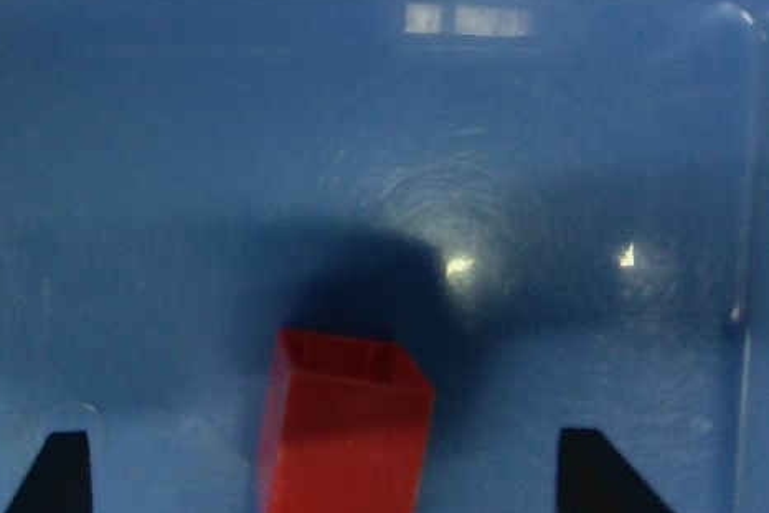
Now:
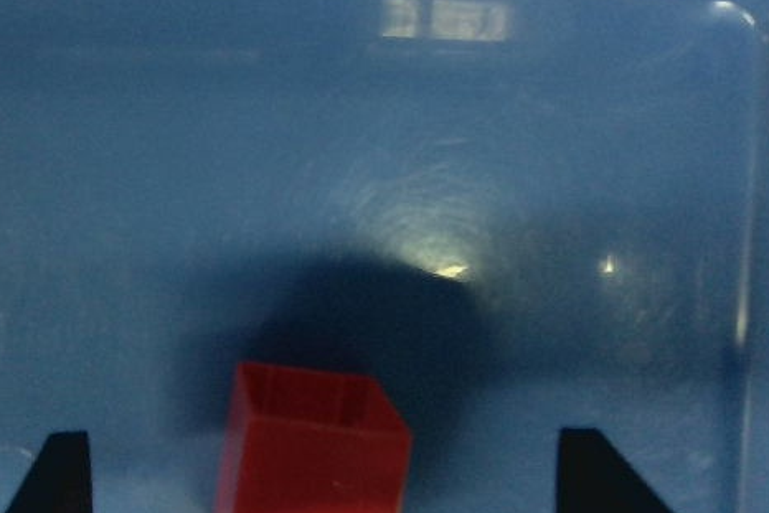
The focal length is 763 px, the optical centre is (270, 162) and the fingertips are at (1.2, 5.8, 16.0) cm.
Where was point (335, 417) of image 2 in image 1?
[367, 374]
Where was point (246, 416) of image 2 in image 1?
[287, 371]
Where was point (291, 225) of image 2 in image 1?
[325, 205]
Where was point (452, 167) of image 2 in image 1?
[473, 155]
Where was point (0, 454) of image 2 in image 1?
[69, 408]
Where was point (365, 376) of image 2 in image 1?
[392, 342]
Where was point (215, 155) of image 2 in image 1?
[254, 141]
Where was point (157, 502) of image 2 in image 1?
[207, 439]
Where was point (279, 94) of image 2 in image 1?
[312, 87]
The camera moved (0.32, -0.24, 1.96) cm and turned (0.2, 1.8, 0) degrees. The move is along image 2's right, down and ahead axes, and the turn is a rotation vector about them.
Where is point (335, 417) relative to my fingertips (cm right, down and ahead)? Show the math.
Match in image 1: (367, 374)
Lens distortion: small
Without the rotation = (367, 374) rotated by (-0.2, -1.8, 0) degrees = (343, 376)
Parallax in y = 376 - 417 = -41 px
Pixels from centre = 376 - 162 = 214 px
Depth = (focal length · move down - pixels from centre · move ahead) / parallax = (763 · (-0.24) - 214 · 1.96) / (-41) = (-183.12 - 419.44) / (-41) = -602.56 / (-41) = 14.7 cm
Right of the camera = (x - centre x) · depth / focal length = (335 - 270) · 14.7 / 763 = 1.3 cm
Down from the camera = (y - centre y) · depth / focal length = (417 - 162) · 14.7 / 763 = 4.9 cm
From the fingertips = (right, down, depth) - fingertips = (1.3, 4.9, 14.7) - (1.2, 5.8, 16.0) = (0.1, -0.9, -1.3) cm
Would closing now pinch that exact spot? maybe
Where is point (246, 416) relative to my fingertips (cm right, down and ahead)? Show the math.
Match in image 1: (287, 371)
Lens distortion: small
Without the rotation = (287, 371) rotated by (-0.2, -1.8, 0) degrees = (263, 374)
Parallax in y = 374 - 416 = -42 px
Pixels from centre = 374 - 162 = 212 px
Depth = (focal length · move down - pixels from centre · move ahead) / parallax = (763 · (-0.24) - 212 · 1.96) / (-42) = (-183.12 - 415.52) / (-42) = -598.64 / (-42) = 14.3 cm
Right of the camera = (x - centre x) · depth / focal length = (246 - 270) · 14.3 / 763 = -0.4 cm
Down from the camera = (y - centre y) · depth / focal length = (416 - 162) · 14.3 / 763 = 4.8 cm
From the fingertips = (right, down, depth) - fingertips = (-0.4, 4.8, 14.3) - (1.2, 5.8, 16.0) = (-1.6, -1.0, -1.7) cm
Would closing now pinch that exact spot? maybe
